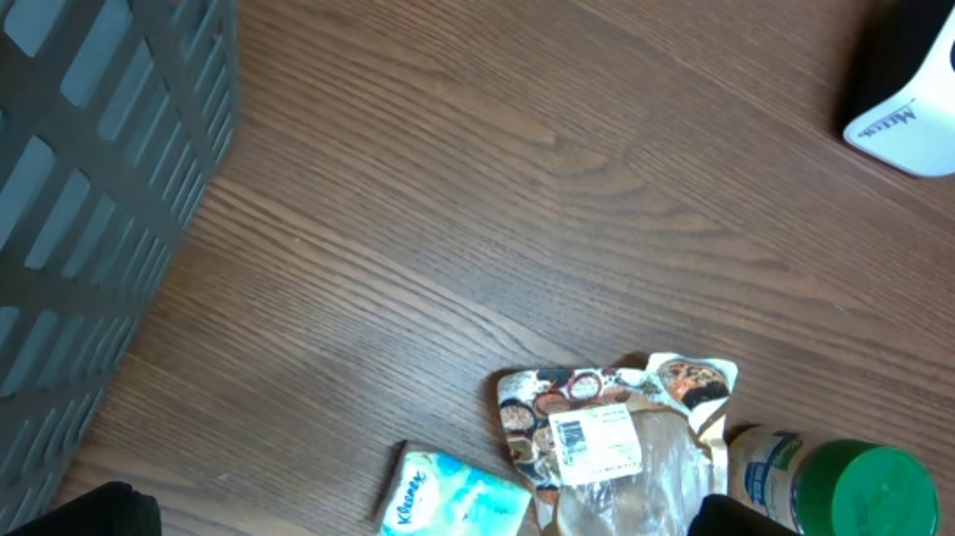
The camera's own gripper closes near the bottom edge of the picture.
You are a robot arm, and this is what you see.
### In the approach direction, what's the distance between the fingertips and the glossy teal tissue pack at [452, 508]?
Estimated 16.1 cm.

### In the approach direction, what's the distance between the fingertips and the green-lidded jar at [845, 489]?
Estimated 15.0 cm.

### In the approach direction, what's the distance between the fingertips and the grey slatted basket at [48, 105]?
Estimated 5.4 cm.

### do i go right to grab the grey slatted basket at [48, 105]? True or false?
False.

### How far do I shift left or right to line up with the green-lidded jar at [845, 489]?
About 22.0 cm to the right.

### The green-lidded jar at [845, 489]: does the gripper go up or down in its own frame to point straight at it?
In the tool frame, pointing straight at the green-lidded jar at [845, 489] requires the gripper to move down.

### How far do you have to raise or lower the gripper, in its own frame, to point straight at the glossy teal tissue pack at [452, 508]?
You'd move 15.8 cm down.

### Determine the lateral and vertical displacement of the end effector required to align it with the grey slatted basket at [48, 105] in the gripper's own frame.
It's 7.6 cm to the left and 6.0 cm up.

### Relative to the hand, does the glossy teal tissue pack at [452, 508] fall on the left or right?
Right.

